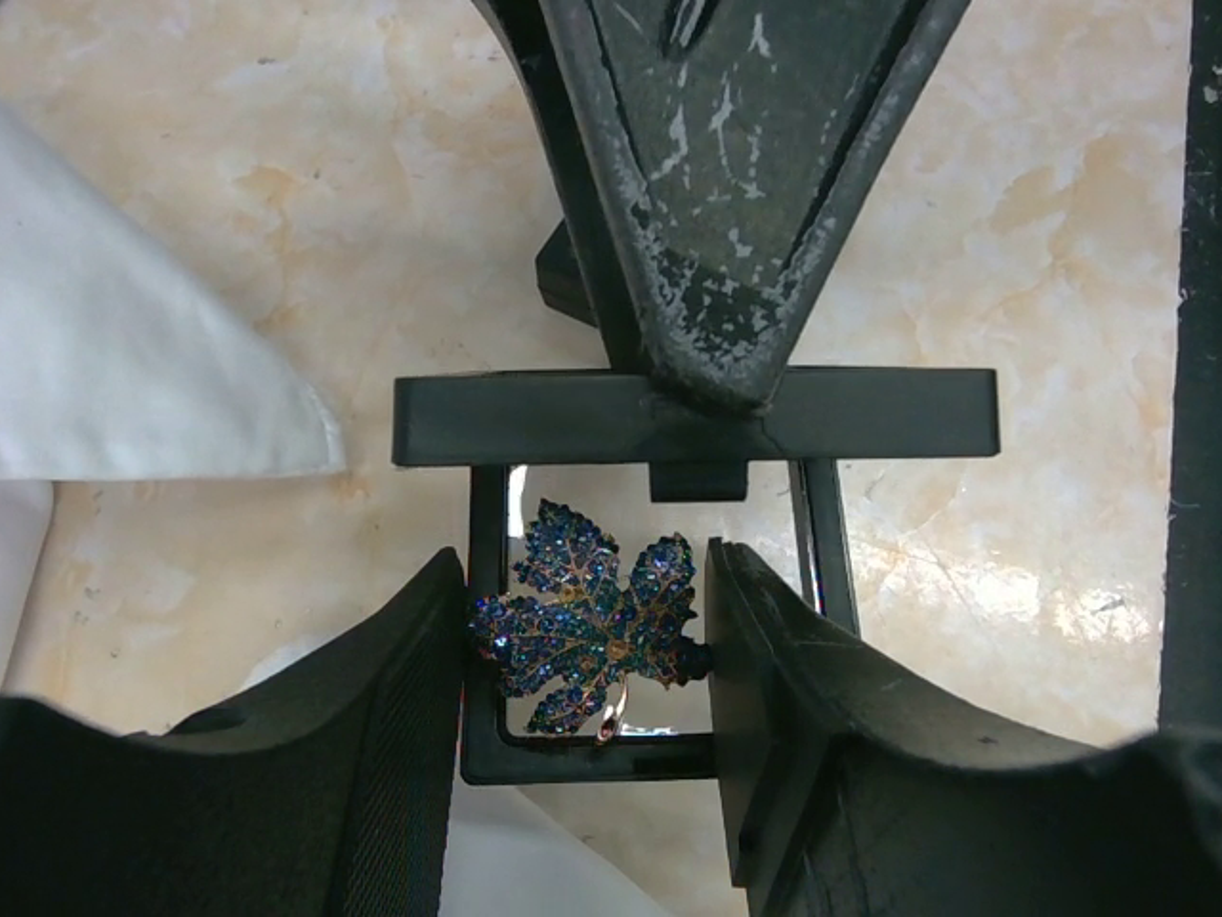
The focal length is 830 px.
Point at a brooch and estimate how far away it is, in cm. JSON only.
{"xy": [589, 621], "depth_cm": 13.7}
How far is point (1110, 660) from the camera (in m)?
0.192
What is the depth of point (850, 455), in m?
0.093
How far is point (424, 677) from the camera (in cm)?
10.1
